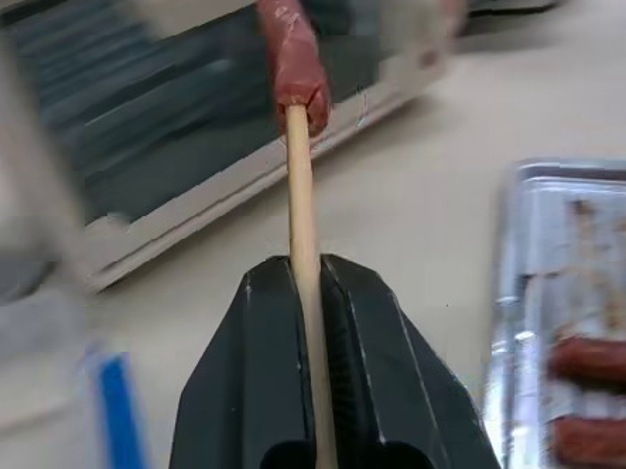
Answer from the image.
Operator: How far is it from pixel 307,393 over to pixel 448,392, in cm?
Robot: about 1.7 cm
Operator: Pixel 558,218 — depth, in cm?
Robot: about 31.7 cm
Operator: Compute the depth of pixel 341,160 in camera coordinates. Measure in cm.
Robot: about 41.3 cm
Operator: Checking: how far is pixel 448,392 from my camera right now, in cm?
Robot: about 6.7 cm
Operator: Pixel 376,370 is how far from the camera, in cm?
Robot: about 6.6 cm
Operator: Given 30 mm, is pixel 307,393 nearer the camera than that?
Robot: no
